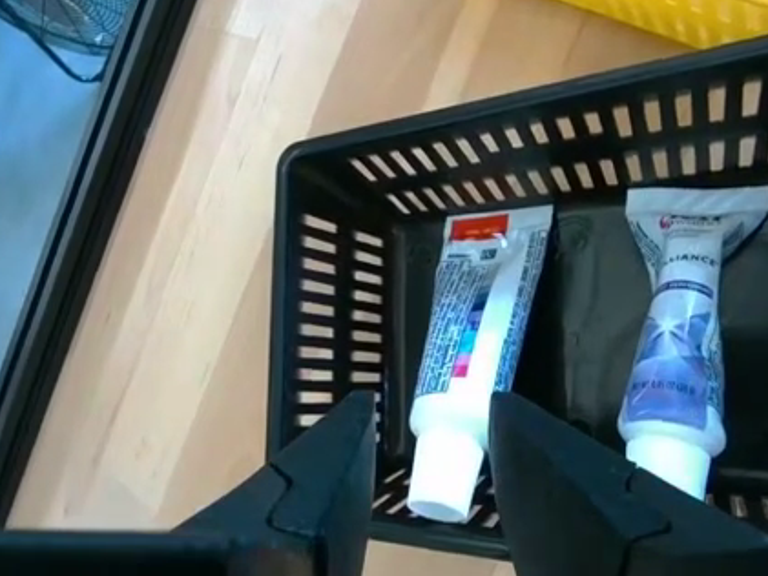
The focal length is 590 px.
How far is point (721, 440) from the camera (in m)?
0.126
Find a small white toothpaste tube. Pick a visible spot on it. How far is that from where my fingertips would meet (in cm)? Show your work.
Where the fingertips would meet: at (430, 417), depth ≈ 11.0 cm
Small white toothpaste tube: at (493, 241), depth ≈ 19.1 cm
Forward = object depth − fingertip depth = 19.1 − 11.0 = 8.1 cm
Right of the fingertips ≈ 2.8 cm
Down from the fingertips ≈ -4.2 cm
Total distance = √(forward² + right² + down²) = √(8.1² + 2.8² + (-4.2)²) = 9.5 cm
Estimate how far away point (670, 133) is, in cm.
14.9
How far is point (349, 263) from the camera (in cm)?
19.8
